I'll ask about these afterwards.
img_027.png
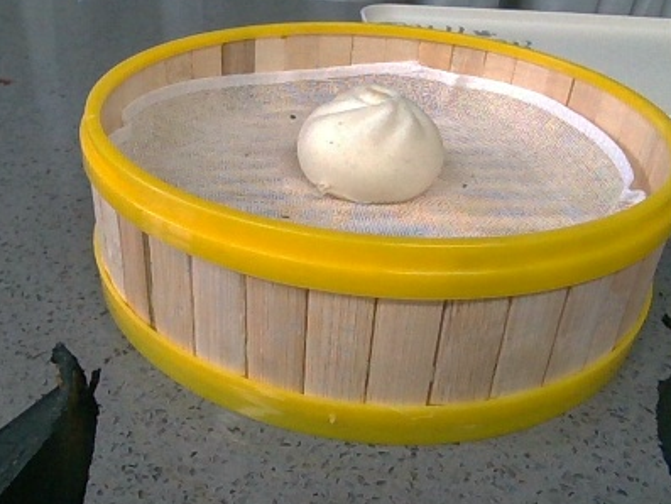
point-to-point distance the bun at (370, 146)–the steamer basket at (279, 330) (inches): 4.0
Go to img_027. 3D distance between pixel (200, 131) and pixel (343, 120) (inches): 3.2
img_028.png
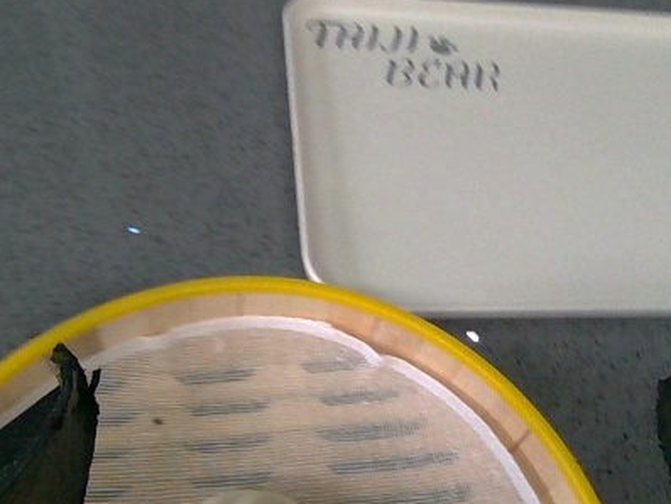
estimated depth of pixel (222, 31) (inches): 18.2
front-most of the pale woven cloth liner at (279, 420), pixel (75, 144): pale woven cloth liner at (279, 420)
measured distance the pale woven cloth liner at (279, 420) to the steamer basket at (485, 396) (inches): 3.0
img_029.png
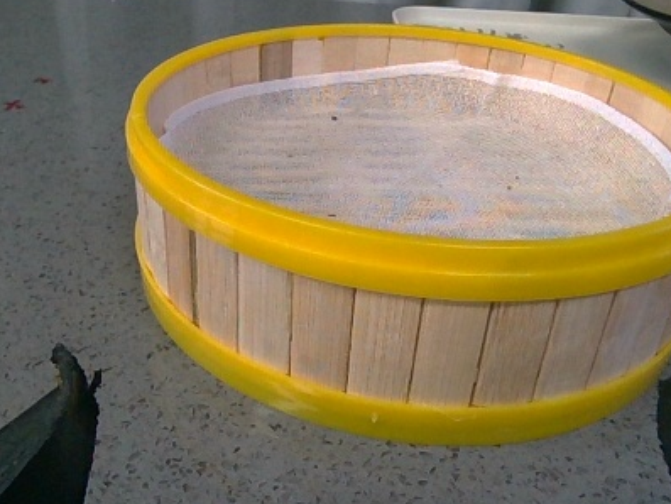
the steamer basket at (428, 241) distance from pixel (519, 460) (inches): 3.0
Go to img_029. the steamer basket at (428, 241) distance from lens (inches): 6.7
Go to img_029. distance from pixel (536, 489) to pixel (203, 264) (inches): 4.5
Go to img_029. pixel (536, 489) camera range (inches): 7.4
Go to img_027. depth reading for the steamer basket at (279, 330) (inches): 7.2
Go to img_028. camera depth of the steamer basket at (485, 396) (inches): 9.3
